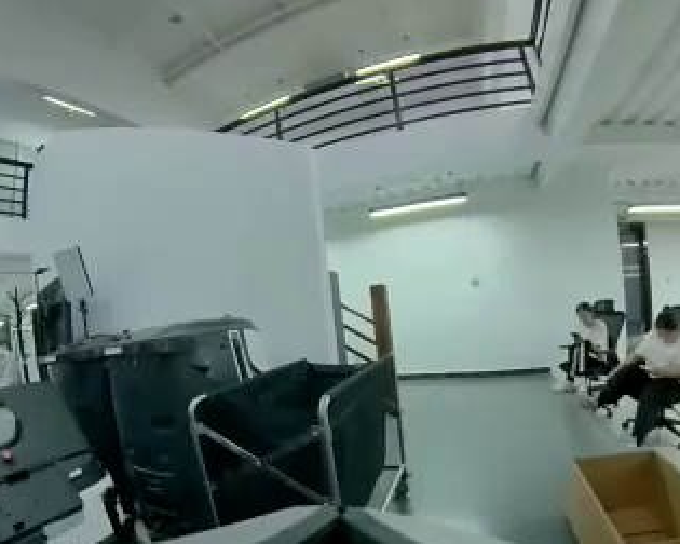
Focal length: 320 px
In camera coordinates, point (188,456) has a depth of 1.02 m.
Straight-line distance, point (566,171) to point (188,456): 4.83 m.
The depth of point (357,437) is 1.00 m.
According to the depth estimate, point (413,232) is 4.48 m from the camera.
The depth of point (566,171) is 3.72 m.
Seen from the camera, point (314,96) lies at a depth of 3.84 m.
